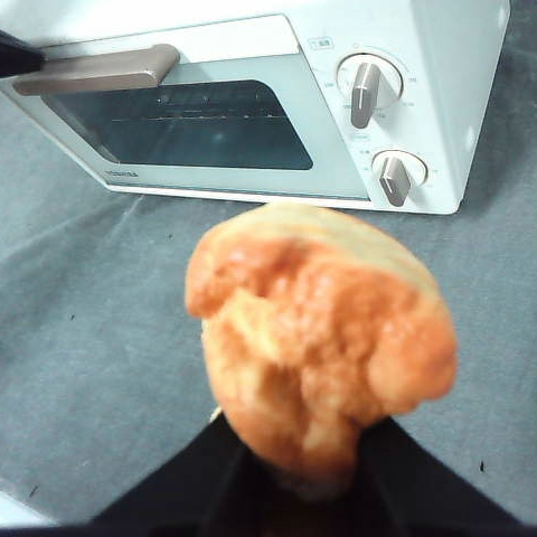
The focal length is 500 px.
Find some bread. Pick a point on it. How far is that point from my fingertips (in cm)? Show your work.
Where the fingertips would meet: pixel (303, 387), depth: about 12.3 cm
Bread: pixel (320, 336), depth: about 7.9 cm
Forward = object depth - fingertip depth = 7.9 - 12.3 = -4.4 cm
Right of the fingertips: about 0.2 cm
Down from the fingertips: about -1.9 cm
Total distance = sqrt(forward^2 + right^2 + down^2) = sqrt((-4.4)^2 + 0.2^2 + (-1.9)^2) = 4.8 cm
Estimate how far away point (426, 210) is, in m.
0.362
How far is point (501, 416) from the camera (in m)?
0.307
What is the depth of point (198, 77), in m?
0.320
